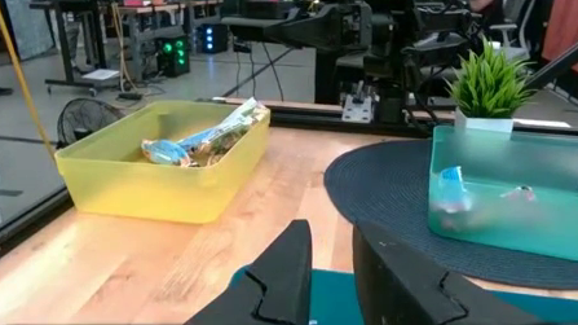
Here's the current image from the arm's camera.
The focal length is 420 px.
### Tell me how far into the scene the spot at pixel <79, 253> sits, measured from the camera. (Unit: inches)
Around 15.8in.

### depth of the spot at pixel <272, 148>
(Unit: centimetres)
It's 66.4cm away.

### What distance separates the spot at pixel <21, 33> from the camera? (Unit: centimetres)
487.3cm from the camera.

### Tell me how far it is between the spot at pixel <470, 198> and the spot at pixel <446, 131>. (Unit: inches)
Best guess: 7.0in.

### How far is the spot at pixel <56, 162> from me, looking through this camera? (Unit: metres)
0.438m from the camera.

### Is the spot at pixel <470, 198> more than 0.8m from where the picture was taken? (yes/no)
no

